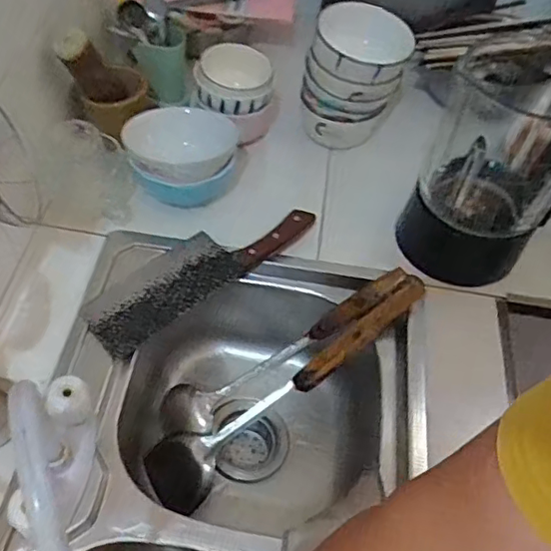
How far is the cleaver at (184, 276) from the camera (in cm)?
69.2
